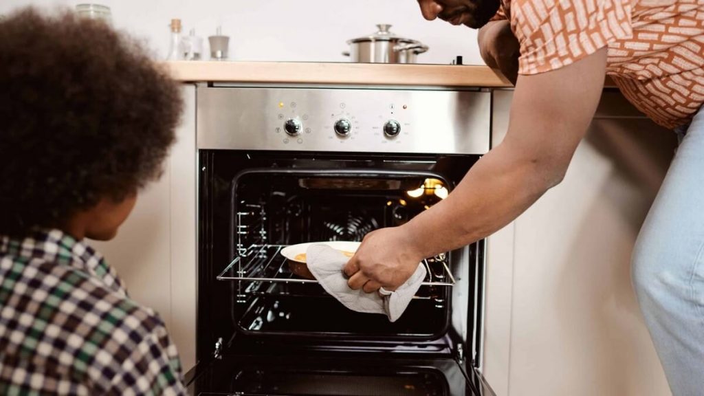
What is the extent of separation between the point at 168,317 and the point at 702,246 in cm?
91

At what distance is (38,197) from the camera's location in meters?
0.54

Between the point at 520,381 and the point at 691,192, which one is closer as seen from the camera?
the point at 691,192

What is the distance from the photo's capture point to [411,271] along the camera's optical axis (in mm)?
909

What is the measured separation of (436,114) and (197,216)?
19.2 inches

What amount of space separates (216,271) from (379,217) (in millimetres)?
392

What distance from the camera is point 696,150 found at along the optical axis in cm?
86

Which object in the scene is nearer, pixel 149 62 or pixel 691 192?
pixel 149 62

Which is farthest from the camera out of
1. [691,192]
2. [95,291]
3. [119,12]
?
[119,12]

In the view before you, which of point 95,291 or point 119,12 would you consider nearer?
point 95,291

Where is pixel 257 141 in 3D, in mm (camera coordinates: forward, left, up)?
(1096, 176, 105)

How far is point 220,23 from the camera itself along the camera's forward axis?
1757 millimetres

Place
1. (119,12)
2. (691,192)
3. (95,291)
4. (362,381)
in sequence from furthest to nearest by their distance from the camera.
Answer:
(119,12)
(362,381)
(691,192)
(95,291)

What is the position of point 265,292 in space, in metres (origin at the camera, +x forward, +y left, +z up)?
(1.17, 0.17, -0.19)

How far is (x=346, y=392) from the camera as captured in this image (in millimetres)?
1021

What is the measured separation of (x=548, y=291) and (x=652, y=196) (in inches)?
10.6

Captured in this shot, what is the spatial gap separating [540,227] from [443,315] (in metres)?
0.25

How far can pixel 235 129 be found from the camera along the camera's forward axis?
1098mm

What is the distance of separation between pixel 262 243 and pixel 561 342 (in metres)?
0.65

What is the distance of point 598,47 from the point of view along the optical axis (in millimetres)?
713

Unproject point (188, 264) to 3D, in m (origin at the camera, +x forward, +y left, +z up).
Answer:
(1.12, 0.31, -0.13)

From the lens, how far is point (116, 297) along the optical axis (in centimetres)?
54

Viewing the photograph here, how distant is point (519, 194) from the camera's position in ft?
2.64
